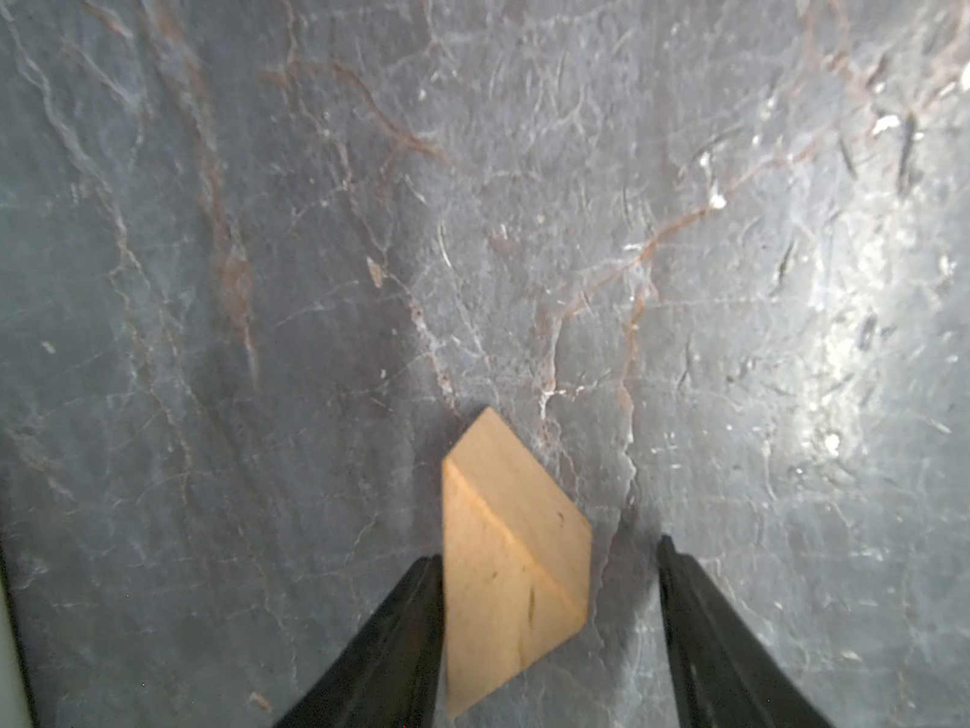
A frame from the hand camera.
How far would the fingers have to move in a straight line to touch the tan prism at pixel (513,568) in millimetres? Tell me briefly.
That's about 23 mm.
